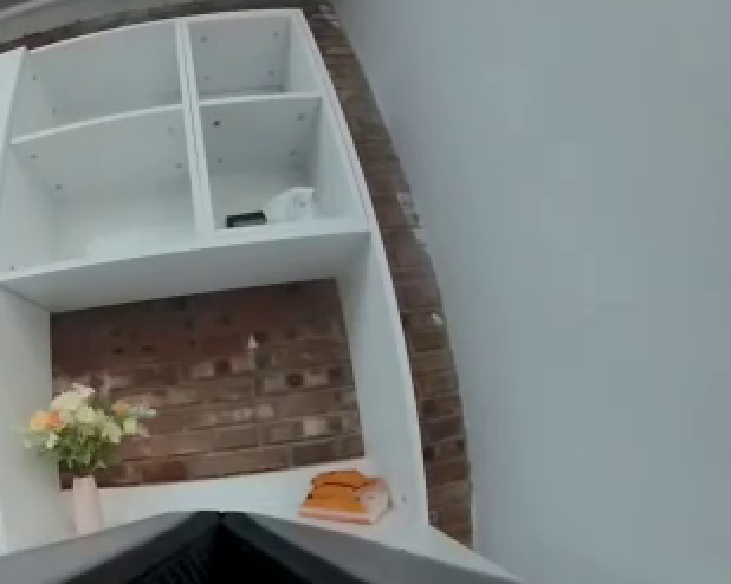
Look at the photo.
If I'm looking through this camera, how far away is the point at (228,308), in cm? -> 84.3 centimetres
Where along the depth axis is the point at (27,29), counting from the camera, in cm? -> 83.9 centimetres
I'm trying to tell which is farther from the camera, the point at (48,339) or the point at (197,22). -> the point at (197,22)
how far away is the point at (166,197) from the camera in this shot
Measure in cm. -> 78.2 centimetres
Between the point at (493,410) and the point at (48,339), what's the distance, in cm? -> 108.0 centimetres
